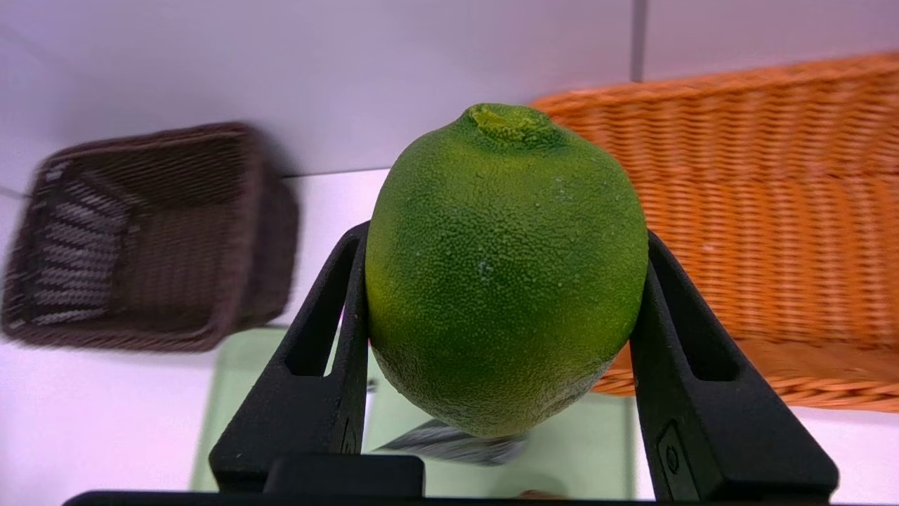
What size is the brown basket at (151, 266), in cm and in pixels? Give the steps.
Physical size ≈ 28.9 cm
Edges: (20, 227), (295, 242)
Size in pixels = sqrt((295 - 20)^2 + (242 - 227)^2) = 275 px
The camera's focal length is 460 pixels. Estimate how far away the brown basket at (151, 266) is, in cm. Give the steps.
Depth = focal length * physical size / size in pixels = 460 * 28.9 / 275 = 48.3 cm
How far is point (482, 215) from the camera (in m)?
0.084
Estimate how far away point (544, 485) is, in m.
0.327
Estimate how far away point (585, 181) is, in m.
0.089
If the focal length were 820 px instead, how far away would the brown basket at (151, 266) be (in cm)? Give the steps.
Depth = focal length * physical size / size in pixels = 820 * 28.9 / 275 = 86.2 cm
